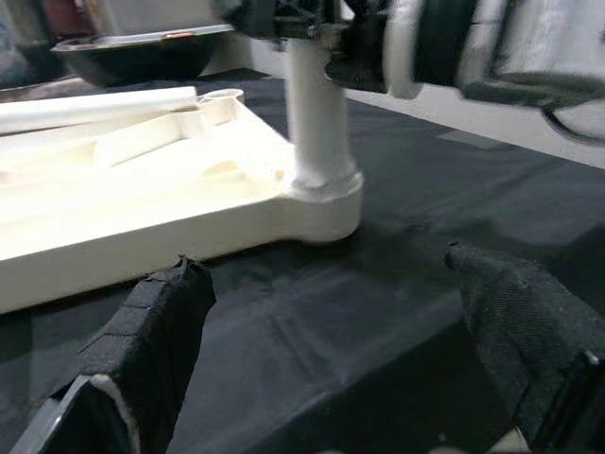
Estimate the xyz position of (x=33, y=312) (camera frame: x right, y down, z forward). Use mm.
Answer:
(-160, 49, 224)

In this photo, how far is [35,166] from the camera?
1.230 ft

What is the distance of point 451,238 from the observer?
255 mm

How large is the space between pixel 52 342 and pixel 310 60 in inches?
8.13

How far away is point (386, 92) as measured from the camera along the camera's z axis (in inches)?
8.30

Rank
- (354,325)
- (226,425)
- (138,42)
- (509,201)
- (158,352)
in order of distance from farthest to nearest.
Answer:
(138,42)
(509,201)
(354,325)
(226,425)
(158,352)

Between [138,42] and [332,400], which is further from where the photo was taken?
[138,42]

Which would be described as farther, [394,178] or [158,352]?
[394,178]

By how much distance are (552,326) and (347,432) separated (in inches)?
4.99

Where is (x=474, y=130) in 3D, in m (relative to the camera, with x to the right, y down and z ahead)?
(0.213, -0.125, 0.496)

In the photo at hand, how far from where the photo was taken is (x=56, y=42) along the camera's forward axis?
1.02 metres

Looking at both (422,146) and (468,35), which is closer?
(468,35)

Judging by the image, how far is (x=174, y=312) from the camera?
0.08 m

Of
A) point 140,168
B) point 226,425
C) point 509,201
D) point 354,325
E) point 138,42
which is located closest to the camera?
point 226,425

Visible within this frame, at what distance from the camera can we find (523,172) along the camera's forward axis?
1.107ft

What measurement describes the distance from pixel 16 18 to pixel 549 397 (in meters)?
1.27

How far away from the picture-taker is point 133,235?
0.739 feet

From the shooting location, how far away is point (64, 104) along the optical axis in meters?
0.44

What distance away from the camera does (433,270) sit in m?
0.23

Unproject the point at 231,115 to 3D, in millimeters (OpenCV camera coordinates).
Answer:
(-95, -141, 482)

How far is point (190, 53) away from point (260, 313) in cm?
76.3

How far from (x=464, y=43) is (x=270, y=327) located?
0.16 m

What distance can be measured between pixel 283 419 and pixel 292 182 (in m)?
0.15
